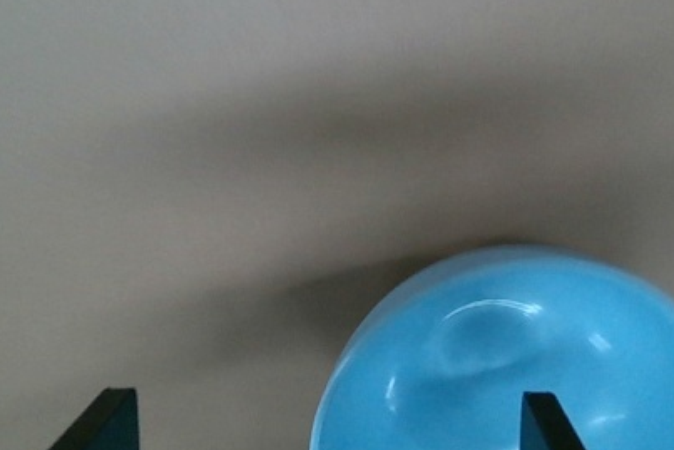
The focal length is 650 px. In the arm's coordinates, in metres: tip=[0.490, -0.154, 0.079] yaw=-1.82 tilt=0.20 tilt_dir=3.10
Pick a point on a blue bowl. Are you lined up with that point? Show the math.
Blue bowl: pixel (455, 422)
Spot straight below the gripper: (336, 264)
Offset right in the picture ~ 0.046 m
Offset up in the picture ~ -0.066 m
Picture right, in the arm's axes = (cos(yaw), sin(yaw)) = (cos(-1.82), sin(-1.82)) = (-0.247, -0.969)
Picture up, in the arm's axes = (-sin(yaw), cos(yaw)) = (0.969, -0.247)
Move = offset right * picture right + offset up * picture up = 0.046 * (-0.247, -0.969) + (-0.066) * (0.969, -0.247) = (-0.075, -0.028) m
Target = tip + move = (0.490, -0.154) + (-0.075, -0.028) = (0.415, -0.182) m
Distance to move = sqrt((-0.075)**2 + (-0.028)**2) = 0.080 m
Lined up (within 0.02 m)? 0.080 >= 0.02, so no
